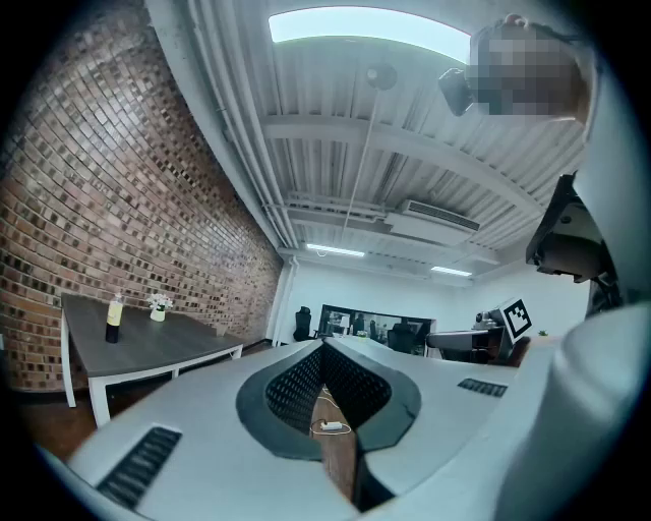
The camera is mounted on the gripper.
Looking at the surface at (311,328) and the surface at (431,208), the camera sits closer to the surface at (431,208).
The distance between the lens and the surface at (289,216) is 2.79 m.
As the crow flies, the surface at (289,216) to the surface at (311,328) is 2.84 m.
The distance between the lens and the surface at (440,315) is 3.99 m.
